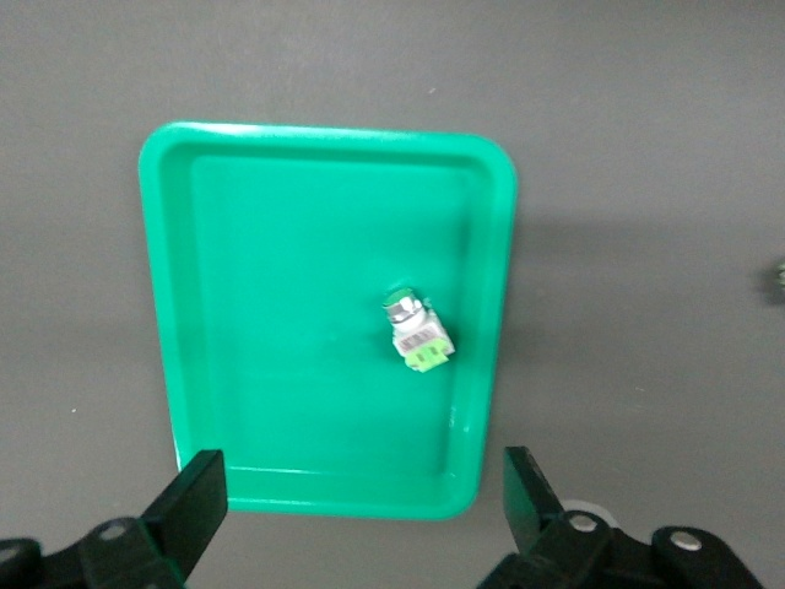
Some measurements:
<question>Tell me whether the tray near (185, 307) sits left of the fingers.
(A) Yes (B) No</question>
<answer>A</answer>
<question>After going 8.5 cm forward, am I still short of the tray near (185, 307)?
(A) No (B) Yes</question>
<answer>B</answer>
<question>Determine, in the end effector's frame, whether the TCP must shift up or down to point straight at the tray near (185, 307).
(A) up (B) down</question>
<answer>A</answer>
